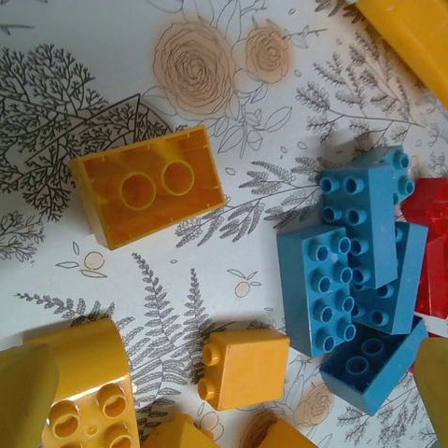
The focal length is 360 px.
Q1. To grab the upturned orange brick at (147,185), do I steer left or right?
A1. left

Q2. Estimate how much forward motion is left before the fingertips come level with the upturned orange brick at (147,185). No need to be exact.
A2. 5 cm

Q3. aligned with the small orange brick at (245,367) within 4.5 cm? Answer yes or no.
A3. no

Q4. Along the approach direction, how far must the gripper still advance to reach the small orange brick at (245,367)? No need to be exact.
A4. 5 cm

